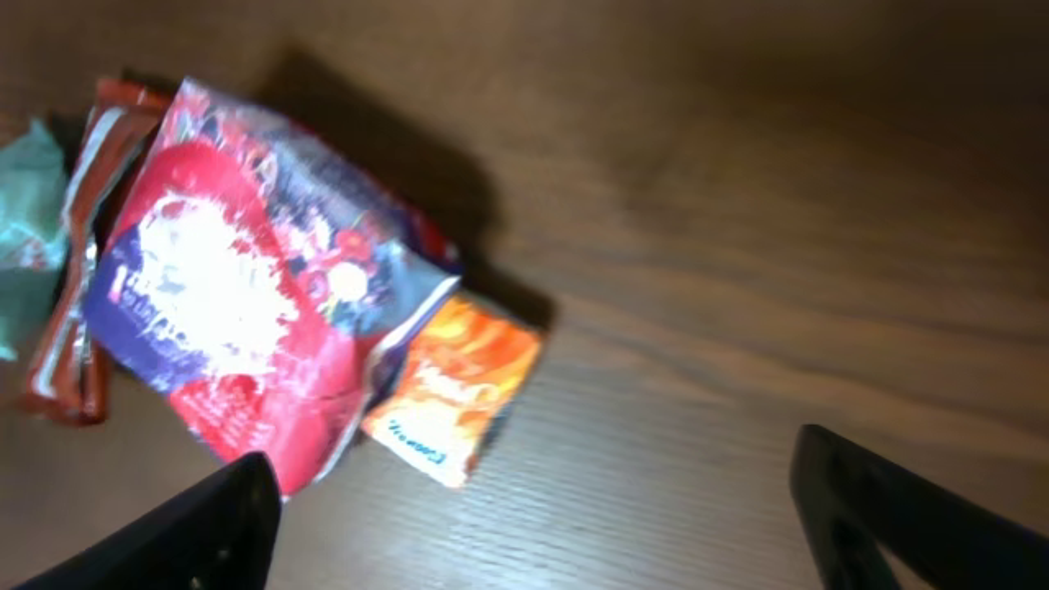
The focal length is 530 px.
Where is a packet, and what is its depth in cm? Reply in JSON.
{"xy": [471, 351], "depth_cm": 21.2}
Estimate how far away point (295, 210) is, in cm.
19.1
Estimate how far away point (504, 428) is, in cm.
24.4
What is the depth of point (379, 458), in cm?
25.7
